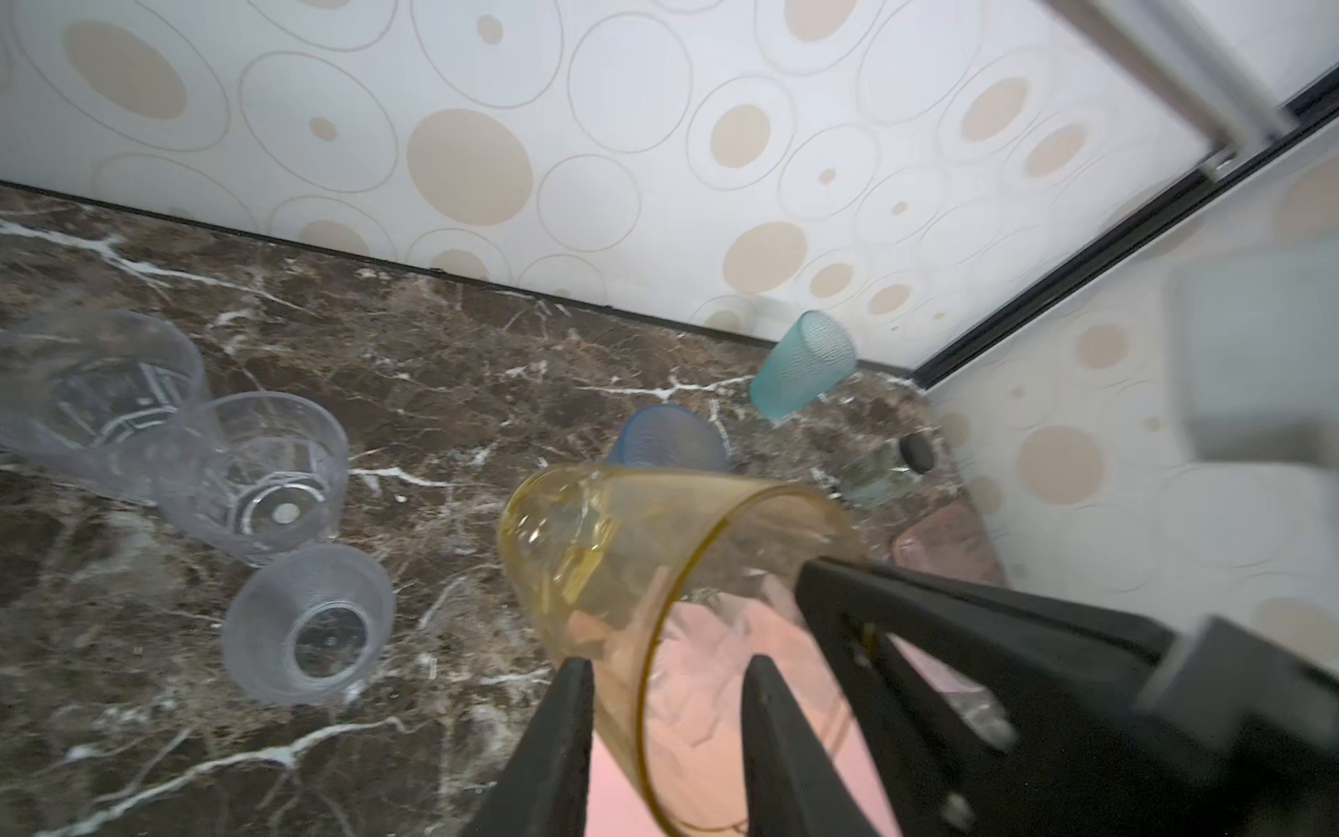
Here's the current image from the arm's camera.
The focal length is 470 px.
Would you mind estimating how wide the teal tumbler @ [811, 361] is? 7.1cm
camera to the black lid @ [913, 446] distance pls 51.0cm
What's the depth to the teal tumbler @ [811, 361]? 49.9cm
